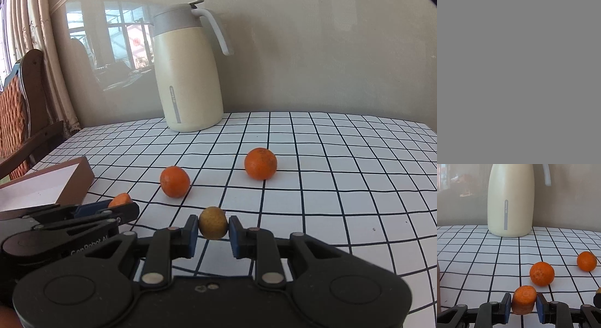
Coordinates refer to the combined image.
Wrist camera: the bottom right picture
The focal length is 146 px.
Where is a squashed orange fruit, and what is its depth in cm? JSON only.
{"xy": [524, 299], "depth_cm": 13.5}
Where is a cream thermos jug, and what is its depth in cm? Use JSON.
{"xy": [511, 191], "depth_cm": 32.6}
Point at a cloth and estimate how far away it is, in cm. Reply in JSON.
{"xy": [504, 256], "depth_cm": 30.4}
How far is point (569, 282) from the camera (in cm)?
24.5
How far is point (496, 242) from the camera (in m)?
0.360
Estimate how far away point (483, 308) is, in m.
0.092
